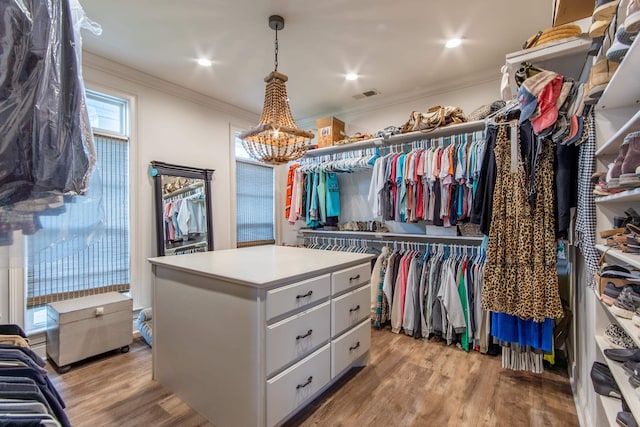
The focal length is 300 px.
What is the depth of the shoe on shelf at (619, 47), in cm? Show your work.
Edge pixels: (623, 29), (608, 60)
Physical size ~ 12.2 cm
Size in the image = sqrt((623 - 608)**2 + (60 - 29)**2) = 34 px
Depth = focal length * physical size / size in the image = 300 * 12.2 / 34 = 107.6 cm
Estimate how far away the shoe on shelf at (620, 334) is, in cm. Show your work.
Edge pixels: (609, 324), (633, 348)
Physical size ~ 15.3 cm
Size in the image = sqrt((633 - 609)**2 + (348 - 324)**2) = 34 px
Depth = focal length * physical size / size in the image = 300 * 15.3 / 34 = 135.0 cm
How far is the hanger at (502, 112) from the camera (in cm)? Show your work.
Edge pixels: (485, 119), (520, 111)
Physical size ~ 24.9 cm
Size in the image = sqrt((520 - 485)**2 + (119 - 111)**2) = 36 px
Depth = focal length * physical size / size in the image = 300 * 24.9 / 36 = 207.5 cm
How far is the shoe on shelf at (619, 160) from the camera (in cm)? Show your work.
Edge pixels: (624, 140), (610, 187)
Physical size ~ 20.4 cm
Size in the image = sqrt((624 - 610)**2 + (187 - 140)**2) = 49 px
Depth = focal length * physical size / size in the image = 300 * 20.4 / 49 = 124.9 cm
